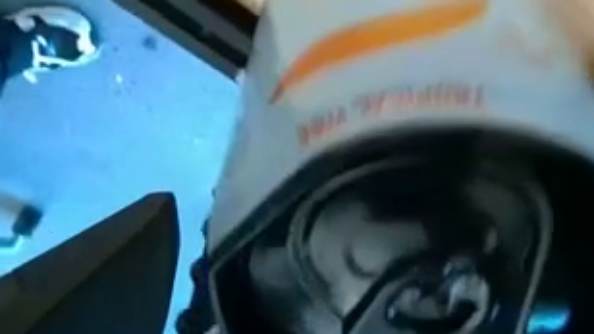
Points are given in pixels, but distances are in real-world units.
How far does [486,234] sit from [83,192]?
1265 millimetres

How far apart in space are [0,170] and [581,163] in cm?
130.9

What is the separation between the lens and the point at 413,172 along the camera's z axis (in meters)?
0.07

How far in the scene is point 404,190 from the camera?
71 millimetres

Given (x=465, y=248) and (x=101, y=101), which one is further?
(x=101, y=101)

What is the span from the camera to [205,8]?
0.717ft

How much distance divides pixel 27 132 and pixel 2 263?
323 millimetres

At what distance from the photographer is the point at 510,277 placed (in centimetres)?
7.6

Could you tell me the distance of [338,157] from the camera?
0.228 ft

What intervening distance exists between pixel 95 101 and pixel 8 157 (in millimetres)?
229

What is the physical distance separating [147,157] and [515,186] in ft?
3.83

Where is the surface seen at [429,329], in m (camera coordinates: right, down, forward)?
(0.017, 0.020, 0.079)

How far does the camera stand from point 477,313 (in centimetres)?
7.8

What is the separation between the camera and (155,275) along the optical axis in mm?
89

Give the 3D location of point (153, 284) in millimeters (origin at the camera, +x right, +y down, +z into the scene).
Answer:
(-20, 16, 89)

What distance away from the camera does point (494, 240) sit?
0.07 m

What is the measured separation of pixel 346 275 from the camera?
7.8 centimetres

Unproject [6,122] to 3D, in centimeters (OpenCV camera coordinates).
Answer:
(-52.3, -8.2, 115.6)

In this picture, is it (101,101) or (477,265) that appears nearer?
(477,265)

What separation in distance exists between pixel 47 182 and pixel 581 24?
3.908ft
